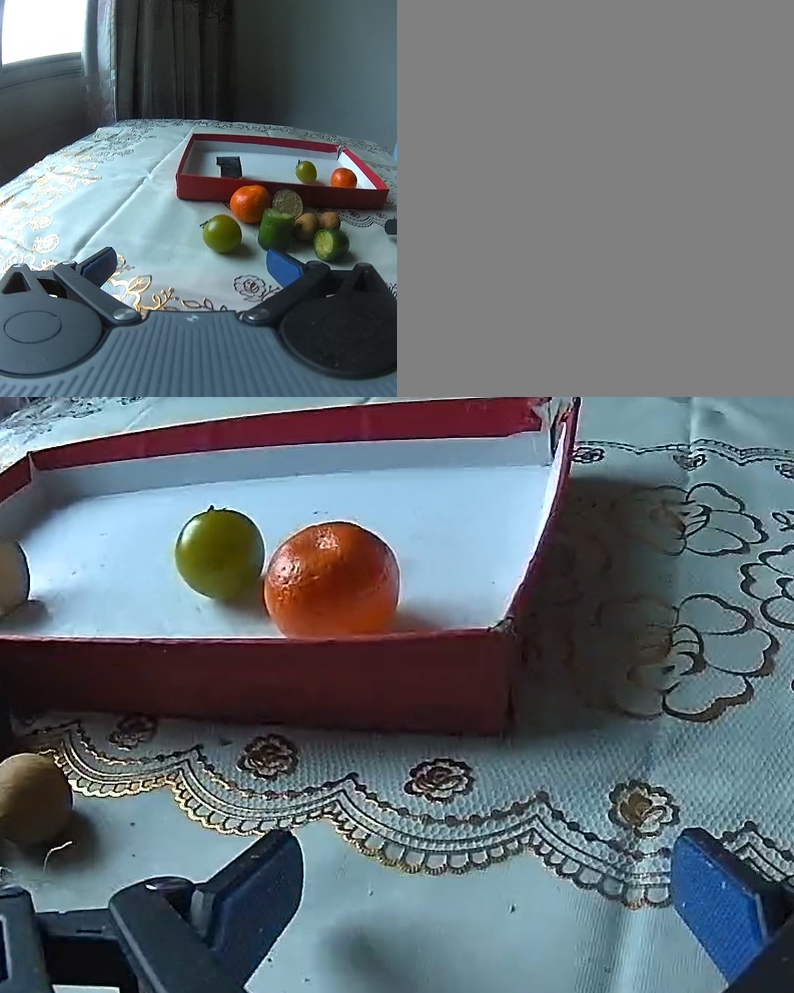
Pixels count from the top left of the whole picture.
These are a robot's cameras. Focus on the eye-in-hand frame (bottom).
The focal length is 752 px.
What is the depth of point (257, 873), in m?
0.112
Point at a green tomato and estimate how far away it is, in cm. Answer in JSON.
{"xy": [219, 553], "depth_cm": 26.5}
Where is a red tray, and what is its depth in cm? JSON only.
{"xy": [176, 676], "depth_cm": 20.8}
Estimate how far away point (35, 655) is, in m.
0.212
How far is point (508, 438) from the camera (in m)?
0.345
